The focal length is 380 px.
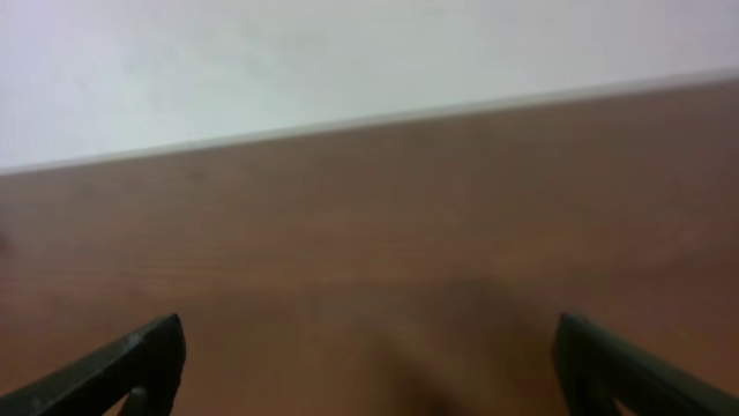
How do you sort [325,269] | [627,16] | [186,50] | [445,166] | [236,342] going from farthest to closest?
1. [186,50]
2. [627,16]
3. [445,166]
4. [325,269]
5. [236,342]

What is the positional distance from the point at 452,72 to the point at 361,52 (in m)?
0.14

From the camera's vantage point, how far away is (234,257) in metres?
0.37

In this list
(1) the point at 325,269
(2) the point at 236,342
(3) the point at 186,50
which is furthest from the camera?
(3) the point at 186,50

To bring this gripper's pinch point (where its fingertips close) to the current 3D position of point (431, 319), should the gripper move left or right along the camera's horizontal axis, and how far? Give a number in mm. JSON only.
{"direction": "right", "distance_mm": 49}

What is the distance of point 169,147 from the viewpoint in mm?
640

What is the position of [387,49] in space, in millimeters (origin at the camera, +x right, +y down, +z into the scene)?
(31, -229, 546)

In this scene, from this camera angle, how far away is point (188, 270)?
0.37 m

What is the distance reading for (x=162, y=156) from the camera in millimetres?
609

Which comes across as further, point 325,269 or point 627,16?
point 627,16

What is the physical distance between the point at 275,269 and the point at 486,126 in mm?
335

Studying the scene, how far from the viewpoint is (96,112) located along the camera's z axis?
0.64 m

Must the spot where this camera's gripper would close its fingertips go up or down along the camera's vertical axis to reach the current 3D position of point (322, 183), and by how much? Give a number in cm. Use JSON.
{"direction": "up", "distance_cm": 6.3}

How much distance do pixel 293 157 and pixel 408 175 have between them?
175 millimetres

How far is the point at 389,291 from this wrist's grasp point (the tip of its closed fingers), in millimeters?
215

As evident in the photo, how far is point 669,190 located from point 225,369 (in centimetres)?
41.6

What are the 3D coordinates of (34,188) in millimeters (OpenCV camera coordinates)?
(-530, -28, 592)

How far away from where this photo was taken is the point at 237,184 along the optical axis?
1.611 feet

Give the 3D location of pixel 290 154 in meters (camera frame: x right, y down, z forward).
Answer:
(-0.108, -0.074, 0.533)

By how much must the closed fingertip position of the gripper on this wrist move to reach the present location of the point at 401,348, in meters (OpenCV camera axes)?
(0.025, 0.065, 0.169)

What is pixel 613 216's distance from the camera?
1.087 feet

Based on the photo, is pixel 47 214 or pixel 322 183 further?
pixel 47 214

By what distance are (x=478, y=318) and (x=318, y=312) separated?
12.4 centimetres

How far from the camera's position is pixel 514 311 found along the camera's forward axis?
272 mm

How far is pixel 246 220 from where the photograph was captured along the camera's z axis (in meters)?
0.42

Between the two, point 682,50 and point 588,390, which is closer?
point 588,390

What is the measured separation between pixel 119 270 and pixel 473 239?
0.36 metres
